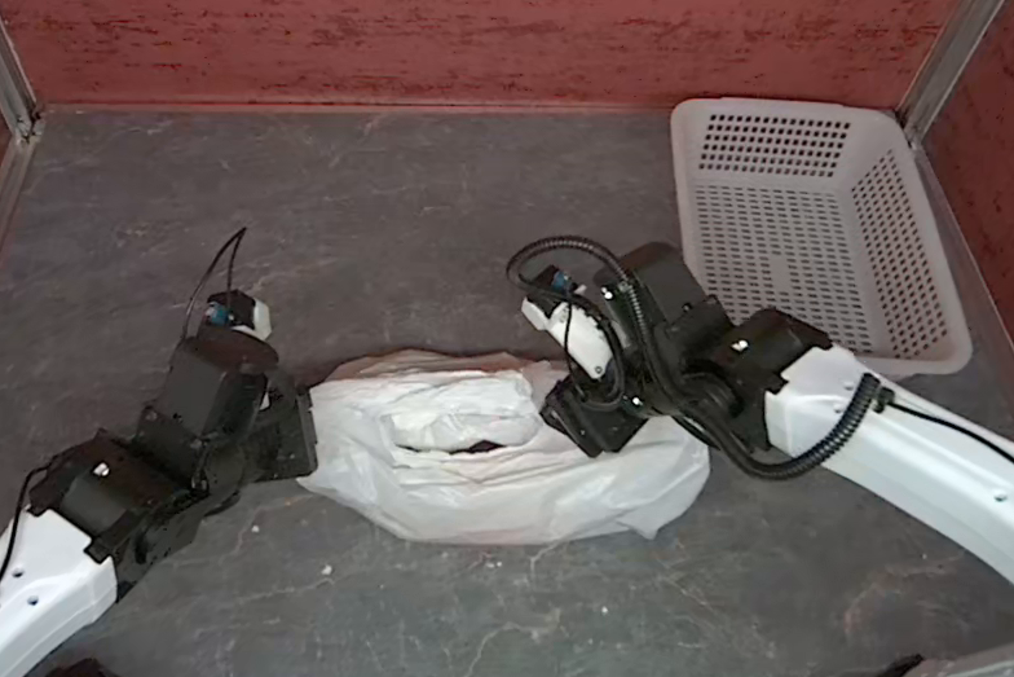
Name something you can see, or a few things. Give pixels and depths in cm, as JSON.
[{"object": "white perforated plastic basket", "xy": [829, 203], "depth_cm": 114.4}]
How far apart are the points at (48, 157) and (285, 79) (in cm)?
31.7
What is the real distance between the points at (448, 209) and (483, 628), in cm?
48.5
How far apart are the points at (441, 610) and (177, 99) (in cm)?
74.9
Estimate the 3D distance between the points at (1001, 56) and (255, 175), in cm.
91.4
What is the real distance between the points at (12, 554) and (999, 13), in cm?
117.1
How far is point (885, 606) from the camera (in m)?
0.850
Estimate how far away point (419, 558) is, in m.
0.869
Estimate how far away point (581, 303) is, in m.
0.763
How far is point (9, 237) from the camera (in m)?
1.131
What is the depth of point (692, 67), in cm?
122.2
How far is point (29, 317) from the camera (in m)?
1.035
